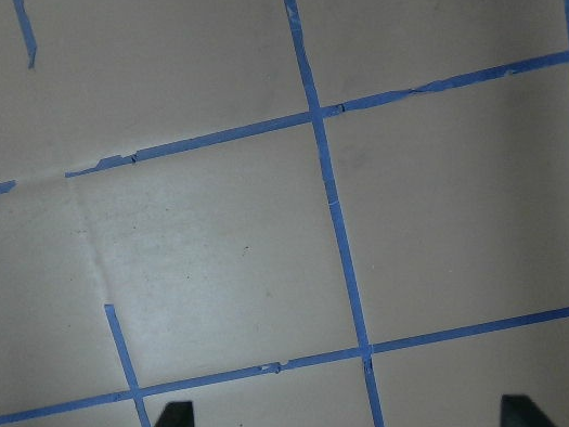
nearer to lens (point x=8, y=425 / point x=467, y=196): point x=467, y=196
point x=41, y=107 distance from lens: 49.4 centimetres
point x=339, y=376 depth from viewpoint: 51.6 centimetres
